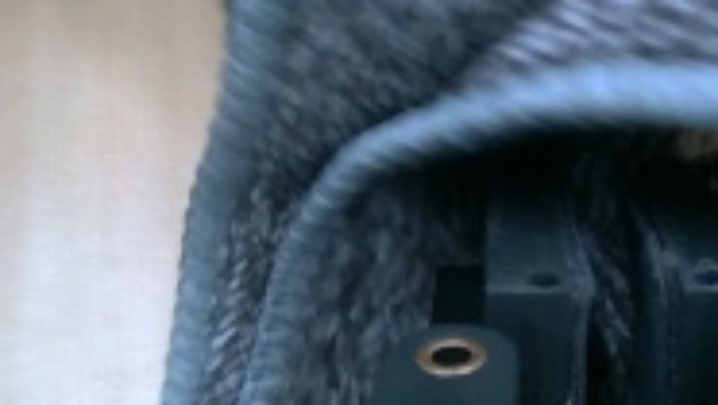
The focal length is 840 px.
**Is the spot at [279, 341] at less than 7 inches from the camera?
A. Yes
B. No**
A. Yes

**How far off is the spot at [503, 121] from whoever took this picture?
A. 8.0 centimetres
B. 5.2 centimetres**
A. 8.0 centimetres

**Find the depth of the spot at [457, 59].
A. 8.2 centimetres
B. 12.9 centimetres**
A. 8.2 centimetres

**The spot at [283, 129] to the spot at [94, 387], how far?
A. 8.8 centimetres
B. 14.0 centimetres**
B. 14.0 centimetres

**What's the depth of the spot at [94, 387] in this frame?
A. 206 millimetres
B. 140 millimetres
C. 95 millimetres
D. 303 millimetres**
A. 206 millimetres

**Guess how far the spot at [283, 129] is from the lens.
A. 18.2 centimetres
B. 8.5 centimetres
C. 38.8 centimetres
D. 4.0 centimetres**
B. 8.5 centimetres

